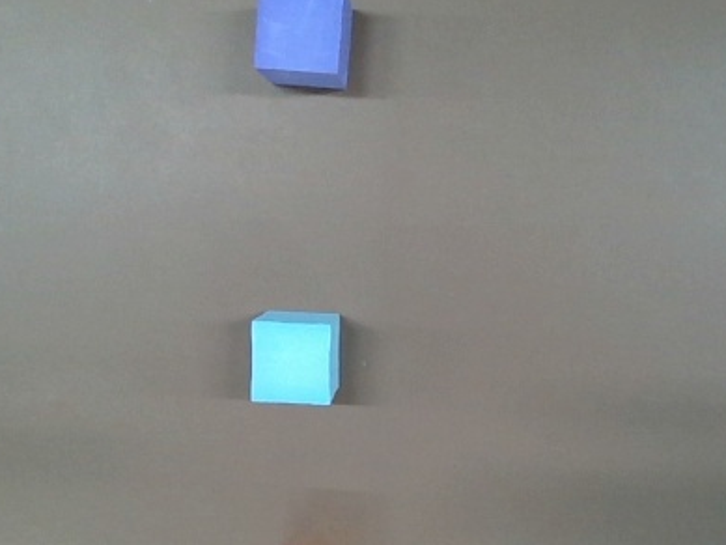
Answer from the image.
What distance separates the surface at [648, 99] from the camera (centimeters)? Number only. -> 55.4
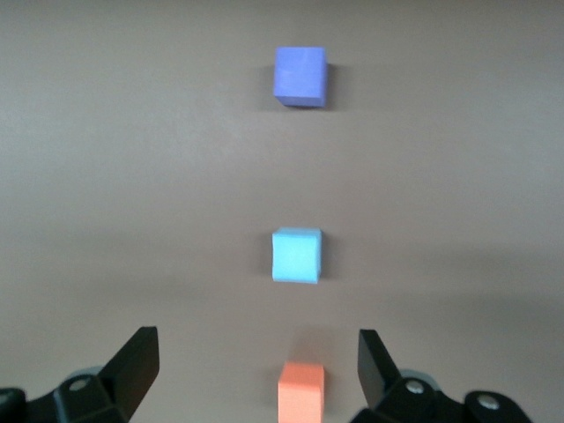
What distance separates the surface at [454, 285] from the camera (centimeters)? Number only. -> 47.7
